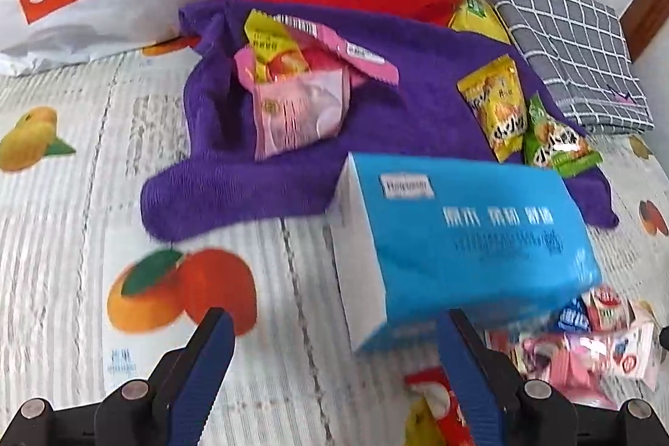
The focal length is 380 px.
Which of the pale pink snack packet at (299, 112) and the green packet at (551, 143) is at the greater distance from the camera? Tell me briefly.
The green packet is deeper.

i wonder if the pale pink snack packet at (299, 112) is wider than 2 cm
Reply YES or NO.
YES.

